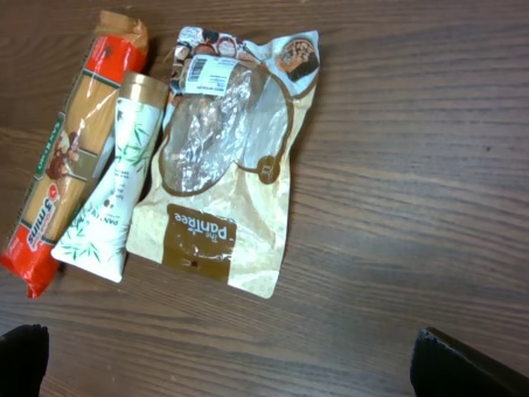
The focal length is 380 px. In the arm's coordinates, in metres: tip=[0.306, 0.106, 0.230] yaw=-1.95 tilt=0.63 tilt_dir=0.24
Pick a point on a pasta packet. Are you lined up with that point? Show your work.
Pasta packet: pixel (210, 214)
Where the gripper would land if it went straight down: (340, 269)
Offset right in the picture: about -0.110 m
Offset up in the picture: about 0.047 m
Picture right, in the arm's axes = (cos(yaw), sin(yaw)) = (cos(-1.95), sin(-1.95)) = (-0.370, -0.929)
Picture up, in the arm's axes = (-sin(yaw), cos(yaw)) = (0.929, -0.370)
Move = offset right * picture right + offset up * picture up = -0.110 * (-0.370, -0.929) + 0.047 * (0.929, -0.370) = (0.084, 0.085) m
New position = tip + move = (0.306, 0.106) + (0.084, 0.085) = (0.390, 0.191) m
Length of the move = sqrt(0.084^2 + 0.085^2) = 0.120 m
Lined up (within 0.02 m)? 0.120 >= 0.02, so no
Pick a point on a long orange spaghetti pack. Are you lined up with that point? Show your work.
Long orange spaghetti pack: pixel (78, 150)
Where the gripper would land if it went straight down: (340, 269)
Offset right in the picture: about -0.229 m
Offset up in the picture: about 0.108 m
Picture right, in the arm's axes = (cos(yaw), sin(yaw)) = (cos(-1.95), sin(-1.95)) = (-0.370, -0.929)
Picture up, in the arm's axes = (-sin(yaw), cos(yaw)) = (0.929, -0.370)
Move = offset right * picture right + offset up * picture up = -0.229 * (-0.370, -0.929) + 0.108 * (0.929, -0.370) = (0.185, 0.173) m
New position = tip + move = (0.306, 0.106) + (0.185, 0.173) = (0.491, 0.279) m
Length of the move = sqrt(0.185^2 + 0.173^2) = 0.253 m
Lined up (within 0.02 m)? 0.253 >= 0.02, so no
